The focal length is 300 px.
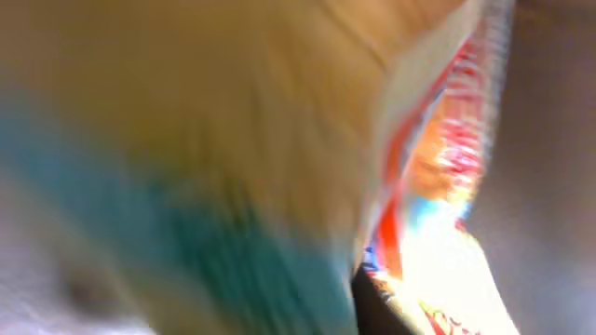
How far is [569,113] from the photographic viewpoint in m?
0.152

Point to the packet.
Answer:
(280, 140)

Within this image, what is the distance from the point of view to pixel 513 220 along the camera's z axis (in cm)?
16.0

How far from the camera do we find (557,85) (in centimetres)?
14.5

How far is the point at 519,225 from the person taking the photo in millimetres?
162

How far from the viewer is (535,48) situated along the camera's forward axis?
5.30 inches

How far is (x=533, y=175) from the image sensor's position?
0.156 meters

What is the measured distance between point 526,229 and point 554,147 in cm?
4.6

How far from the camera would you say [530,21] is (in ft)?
0.424

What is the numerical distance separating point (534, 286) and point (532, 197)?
2.42 inches

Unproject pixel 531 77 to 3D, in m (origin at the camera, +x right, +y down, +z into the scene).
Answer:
(0.109, -0.041, 0.138)

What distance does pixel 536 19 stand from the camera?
130 mm

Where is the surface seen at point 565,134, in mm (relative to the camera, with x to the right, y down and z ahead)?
(139, -16, 154)

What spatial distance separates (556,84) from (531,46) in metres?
0.027
